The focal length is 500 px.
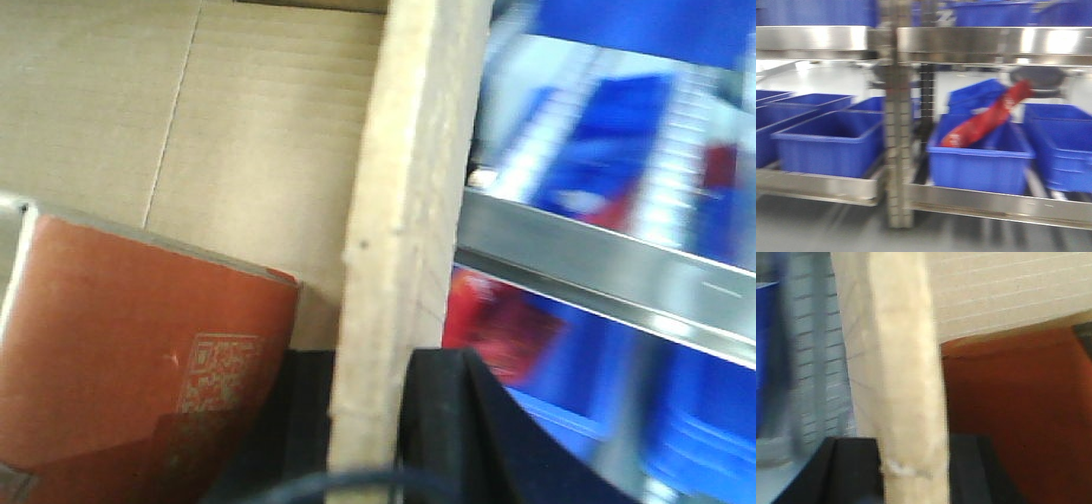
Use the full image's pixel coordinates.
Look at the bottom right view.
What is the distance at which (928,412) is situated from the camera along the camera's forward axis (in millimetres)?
85

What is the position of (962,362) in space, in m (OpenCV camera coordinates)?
(0.018, -0.007, 0.228)

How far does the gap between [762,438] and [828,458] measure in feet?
3.075

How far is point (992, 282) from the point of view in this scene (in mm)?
284

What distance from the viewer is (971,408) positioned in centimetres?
22.7

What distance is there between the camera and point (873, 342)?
8.7cm

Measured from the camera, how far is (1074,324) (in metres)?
0.140

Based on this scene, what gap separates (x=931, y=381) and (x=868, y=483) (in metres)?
0.023

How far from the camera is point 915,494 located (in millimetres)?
86

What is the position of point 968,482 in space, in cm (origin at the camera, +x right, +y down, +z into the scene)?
(0.8, 1.9, 9.3)

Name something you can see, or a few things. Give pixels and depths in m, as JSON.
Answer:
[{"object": "cardboard box", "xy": [885, 286], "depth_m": 0.083}]

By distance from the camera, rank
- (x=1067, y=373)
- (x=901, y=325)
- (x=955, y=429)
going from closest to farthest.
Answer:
(x=901, y=325) < (x=1067, y=373) < (x=955, y=429)

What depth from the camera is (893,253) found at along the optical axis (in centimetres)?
8.2

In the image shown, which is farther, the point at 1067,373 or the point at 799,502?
the point at 1067,373

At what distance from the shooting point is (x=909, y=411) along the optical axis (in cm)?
8.5

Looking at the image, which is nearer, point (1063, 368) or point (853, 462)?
point (853, 462)

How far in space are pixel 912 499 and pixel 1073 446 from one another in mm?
84

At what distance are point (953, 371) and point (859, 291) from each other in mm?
152
